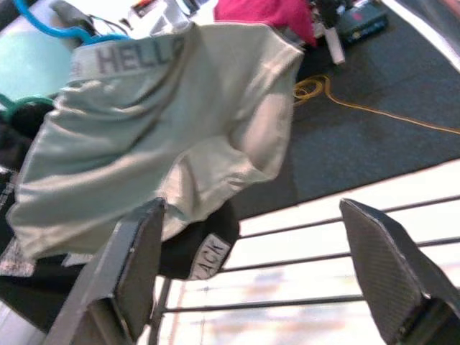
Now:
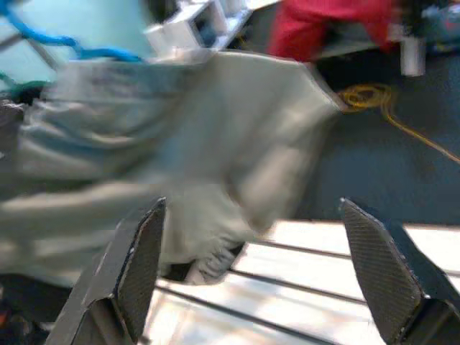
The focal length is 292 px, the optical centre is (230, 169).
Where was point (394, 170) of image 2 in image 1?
[352, 141]
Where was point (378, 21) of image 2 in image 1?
[302, 21]
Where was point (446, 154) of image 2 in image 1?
[390, 116]
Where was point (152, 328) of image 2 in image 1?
out of view
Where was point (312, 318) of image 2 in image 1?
[324, 289]
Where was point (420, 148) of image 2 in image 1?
[368, 117]
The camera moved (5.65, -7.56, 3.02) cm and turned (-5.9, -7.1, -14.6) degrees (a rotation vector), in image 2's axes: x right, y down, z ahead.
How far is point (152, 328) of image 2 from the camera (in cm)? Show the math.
Match in image 1: out of view, so can't triangulate
Depth by eye ~ 86.5 cm
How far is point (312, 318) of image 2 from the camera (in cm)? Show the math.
Match in image 1: (324, 289)
Lens distortion: small
Without the rotation = (324, 289) rotated by (5.9, 7.1, 14.6) degrees = (330, 284)
Shift in y = 284 - 318 = -34 px
Pixels from centre = 284 - 169 = 115 px
Depth = (focal length * move down - pixels from centre * move ahead) / shift = (292 * (-7.56) - 115 * 3.02) / (-34) = (-2207.52 - 347.3) / (-34) = -2554.82 / (-34) = 75.1 cm
